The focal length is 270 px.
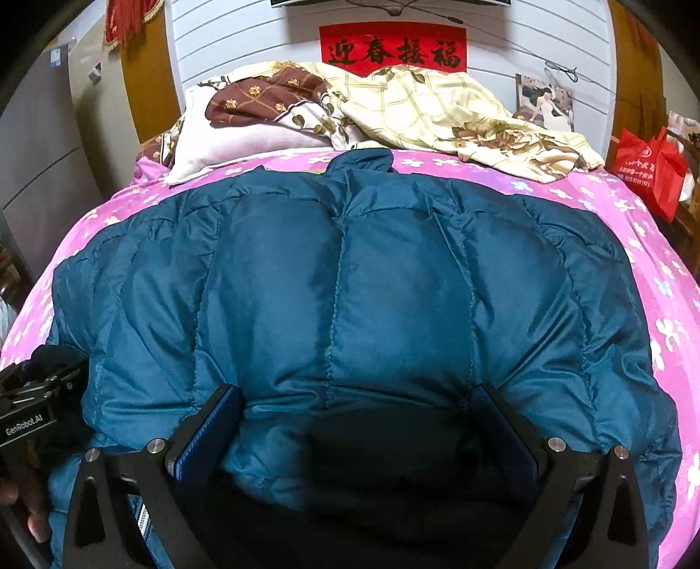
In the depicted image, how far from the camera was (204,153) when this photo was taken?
0.467m

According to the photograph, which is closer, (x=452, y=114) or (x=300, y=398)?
(x=300, y=398)

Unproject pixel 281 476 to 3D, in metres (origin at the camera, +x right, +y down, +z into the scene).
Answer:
(-0.028, 0.065, 0.089)

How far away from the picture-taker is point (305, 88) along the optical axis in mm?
445

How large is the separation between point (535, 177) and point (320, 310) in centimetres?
46.8

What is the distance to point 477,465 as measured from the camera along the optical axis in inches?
3.40

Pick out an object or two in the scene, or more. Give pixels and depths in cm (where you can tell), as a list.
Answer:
- red bag (652,171)
- white pillow (236,145): 47.5 cm
- collar (363,160): 25.4 cm

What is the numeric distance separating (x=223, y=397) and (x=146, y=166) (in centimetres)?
85.8

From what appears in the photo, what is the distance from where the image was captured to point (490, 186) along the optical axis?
0.319 metres

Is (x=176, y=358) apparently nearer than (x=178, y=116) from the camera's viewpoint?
Yes

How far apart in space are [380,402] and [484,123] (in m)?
0.739

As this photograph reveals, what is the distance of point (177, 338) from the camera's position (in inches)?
4.52

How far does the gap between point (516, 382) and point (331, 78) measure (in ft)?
2.771

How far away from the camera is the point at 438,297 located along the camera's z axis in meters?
0.120

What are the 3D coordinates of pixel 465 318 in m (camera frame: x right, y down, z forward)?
(0.052, 0.004, 0.118)

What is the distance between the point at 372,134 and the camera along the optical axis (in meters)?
0.477

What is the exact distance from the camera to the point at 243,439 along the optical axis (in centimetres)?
9.7

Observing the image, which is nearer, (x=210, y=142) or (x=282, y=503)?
(x=282, y=503)
